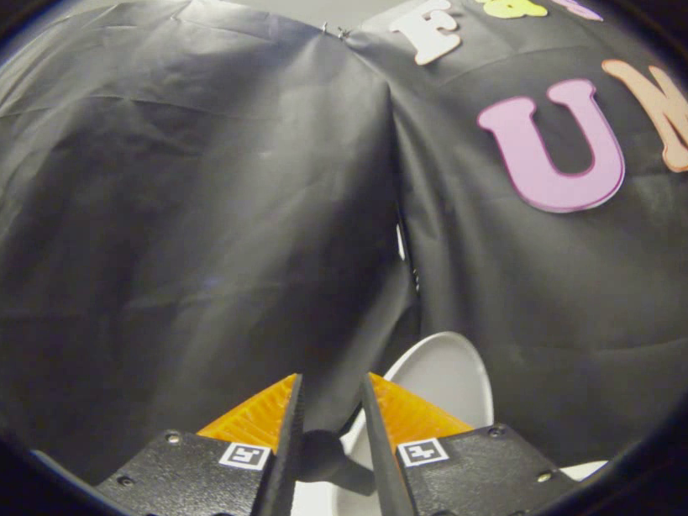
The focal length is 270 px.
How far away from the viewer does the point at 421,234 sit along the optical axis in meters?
0.622

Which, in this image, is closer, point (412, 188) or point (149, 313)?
point (149, 313)

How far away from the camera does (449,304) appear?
21.42 inches

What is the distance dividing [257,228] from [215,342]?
22.8 centimetres

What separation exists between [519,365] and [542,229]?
0.996ft

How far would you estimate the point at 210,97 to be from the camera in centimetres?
47.3

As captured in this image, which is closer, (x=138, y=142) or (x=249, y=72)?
(x=138, y=142)

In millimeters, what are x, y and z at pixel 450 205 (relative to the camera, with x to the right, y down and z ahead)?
(238, -133, 560)

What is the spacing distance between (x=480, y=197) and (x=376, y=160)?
0.888ft

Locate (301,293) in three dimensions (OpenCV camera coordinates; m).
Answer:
(-0.071, 0.068, 0.442)

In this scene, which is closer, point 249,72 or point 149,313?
point 149,313

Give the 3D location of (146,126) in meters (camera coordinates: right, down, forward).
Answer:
(-0.406, -0.308, 0.375)

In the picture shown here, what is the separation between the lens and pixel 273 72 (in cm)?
58.0

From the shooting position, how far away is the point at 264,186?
47.2 cm

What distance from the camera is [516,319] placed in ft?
1.397

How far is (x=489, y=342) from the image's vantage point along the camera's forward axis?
46.2cm

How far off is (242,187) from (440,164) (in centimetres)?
45.2

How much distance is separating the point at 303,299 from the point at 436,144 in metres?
0.521

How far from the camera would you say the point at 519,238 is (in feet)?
1.409

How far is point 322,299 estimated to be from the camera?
462 mm

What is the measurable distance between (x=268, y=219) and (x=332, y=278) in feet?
0.535
